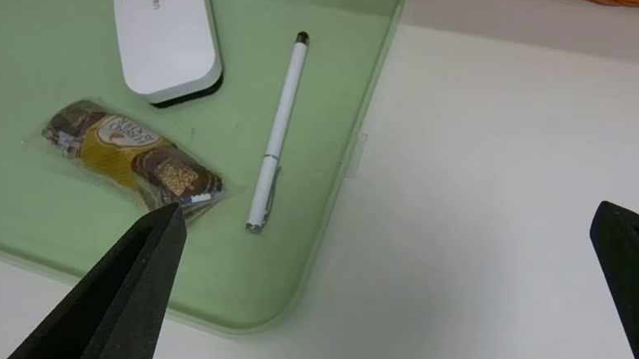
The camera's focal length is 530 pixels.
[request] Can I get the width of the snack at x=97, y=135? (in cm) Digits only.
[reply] 3.6
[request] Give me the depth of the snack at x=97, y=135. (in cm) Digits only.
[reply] 30.9
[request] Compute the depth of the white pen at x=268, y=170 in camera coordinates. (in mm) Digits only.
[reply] 318
